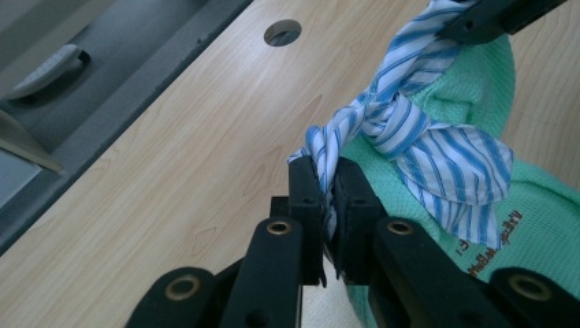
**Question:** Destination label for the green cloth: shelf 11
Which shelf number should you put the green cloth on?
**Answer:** The green cloth should go on shelf 11.

**Question:** Along the viewing direction, how far away is point x=47, y=123?
**Answer:** Close to 128.1 cm.

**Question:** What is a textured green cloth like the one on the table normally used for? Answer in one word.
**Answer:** Wiping

**Question:** Estimate how far from the lens point x=497, y=34 is.
**Answer:** 11.5 cm.

**Question:** camera to point x=188, y=97 distance pls
**Answer:** About 35.8 cm.

**Question:** Compare the depth of the striped cloth at x=417, y=137 and point x=204, y=67; which is closer to the camera?
**Answer:** Closer: the striped cloth at x=417, y=137

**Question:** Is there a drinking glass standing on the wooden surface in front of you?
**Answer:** No, there is no drinking glass on the wooden surface.

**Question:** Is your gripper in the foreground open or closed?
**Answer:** Closed on some fabric

